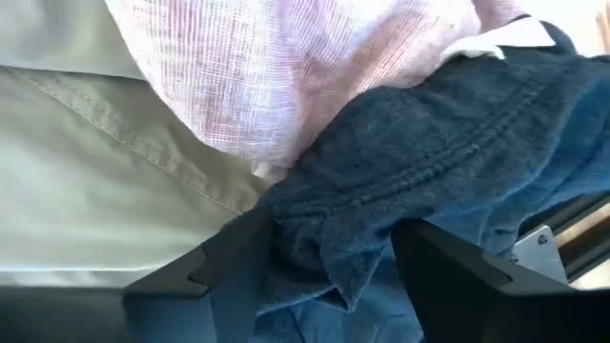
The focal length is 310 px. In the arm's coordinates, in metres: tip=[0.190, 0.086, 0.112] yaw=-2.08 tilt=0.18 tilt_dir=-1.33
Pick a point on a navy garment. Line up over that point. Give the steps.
Navy garment: at (335, 229)
Where the gripper would land: (334, 225)
Error right in the image ≈ -0.003 m
Error up in the image ≈ 0.004 m
Image right, in the arm's axes = (cos(yaw), sin(yaw)) = (cos(-2.08), sin(-2.08)) = (-0.487, -0.873)
Image up, in the arm's axes = (-sin(yaw), cos(yaw)) = (0.873, -0.487)
Move = error right × image right + error up × image up = -0.003 × (-0.487, -0.873) + 0.004 × (0.873, -0.487) = (0.005, 0.001) m
Target = tip + move = (0.190, 0.086) + (0.005, 0.001) = (0.195, 0.087) m
Distance to move = √(0.005² + 0.001²) = 0.005 m
Already lined up (within 0.02 m)? 0.005 < 0.02, so yes
